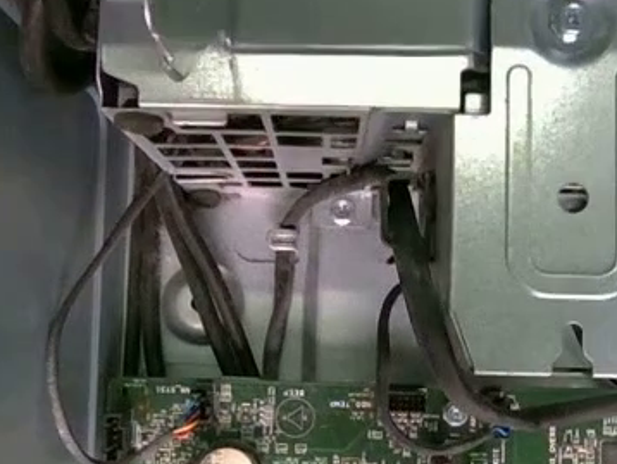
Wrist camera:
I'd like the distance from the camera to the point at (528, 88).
13.9 centimetres.
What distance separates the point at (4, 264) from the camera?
15.3 centimetres.
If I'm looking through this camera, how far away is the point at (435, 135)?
15.1 centimetres.
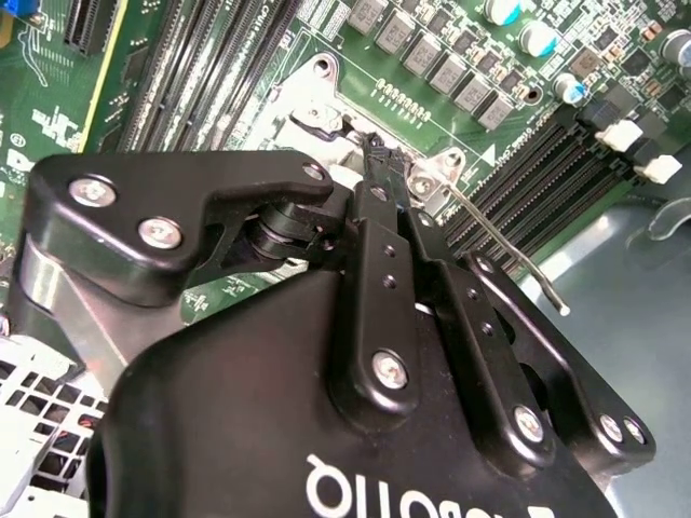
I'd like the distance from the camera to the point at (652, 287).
14.0 centimetres.
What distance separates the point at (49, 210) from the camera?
6.9 centimetres.
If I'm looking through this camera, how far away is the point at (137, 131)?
15.2 centimetres.
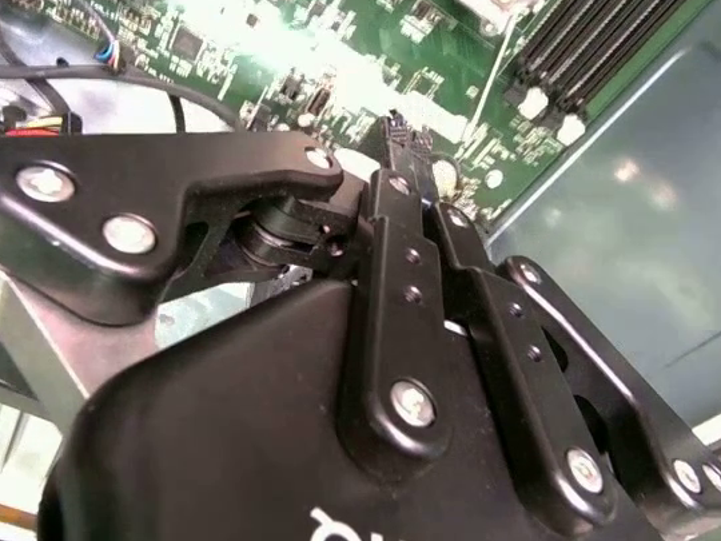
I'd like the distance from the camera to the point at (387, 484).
6.6 centimetres.
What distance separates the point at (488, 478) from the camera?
7.5 centimetres.
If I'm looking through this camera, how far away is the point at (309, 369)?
7.5 centimetres.
